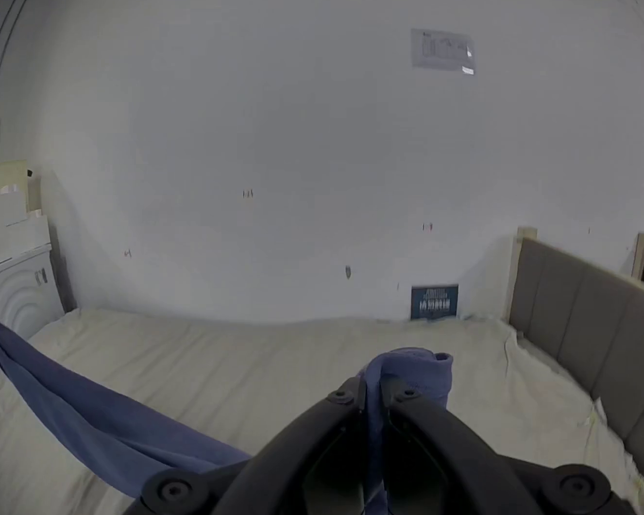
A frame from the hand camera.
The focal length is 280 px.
Say the depth of the spot at (530, 290). I need it in meters. Roughly is fine. Tell me briefly. Answer: 0.66 m or so.
The spot at (154, 370) — depth? I need it in meters. Roughly is fine. Tell me briefly. Answer: Its depth is about 0.68 m.
What's farther from the viewpoint: the spot at (287, 439) or the spot at (320, 114)? Tell me briefly. Answer: It's the spot at (320, 114).
Work out how far the spot at (231, 53) is from the camera's viewpoint. I need it in meters. Roughly is fine. Tell me briefly. Answer: Its depth is about 0.80 m.
